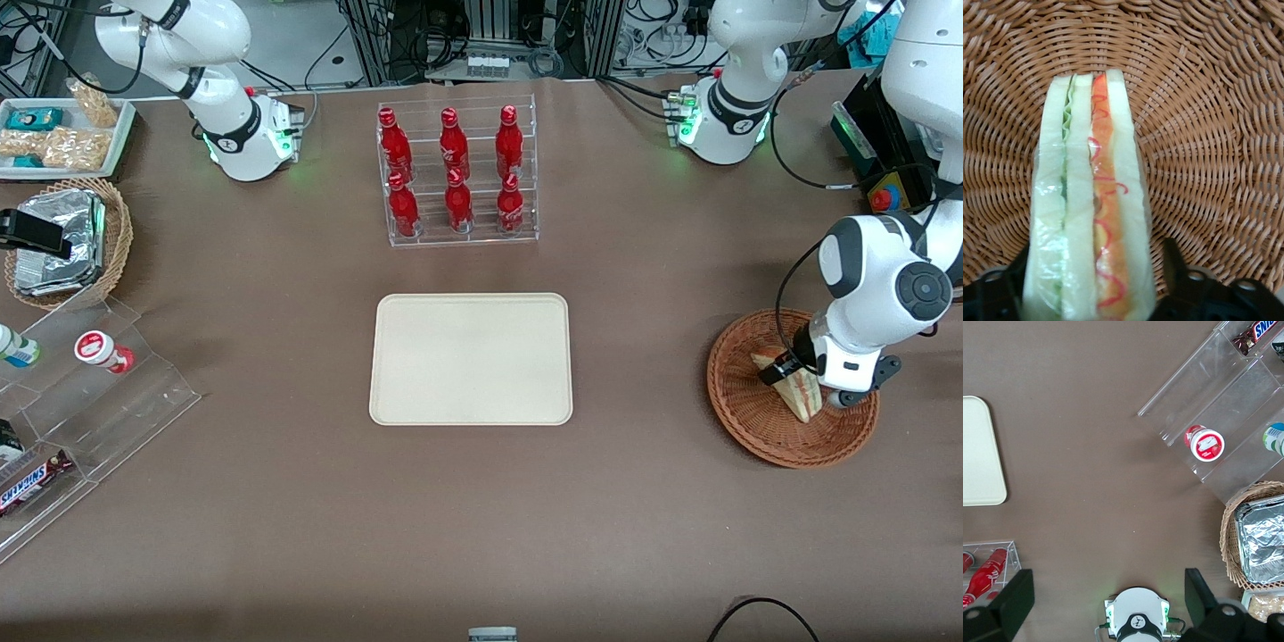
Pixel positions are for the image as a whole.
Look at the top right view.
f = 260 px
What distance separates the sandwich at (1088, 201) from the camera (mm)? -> 111 mm
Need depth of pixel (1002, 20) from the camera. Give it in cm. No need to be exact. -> 16 cm
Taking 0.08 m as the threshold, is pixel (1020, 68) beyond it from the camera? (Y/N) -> Y
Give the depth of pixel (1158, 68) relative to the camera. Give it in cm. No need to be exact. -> 18 cm
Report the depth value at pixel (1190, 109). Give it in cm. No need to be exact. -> 19 cm
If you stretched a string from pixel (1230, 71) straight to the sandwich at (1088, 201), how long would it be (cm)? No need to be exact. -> 13 cm
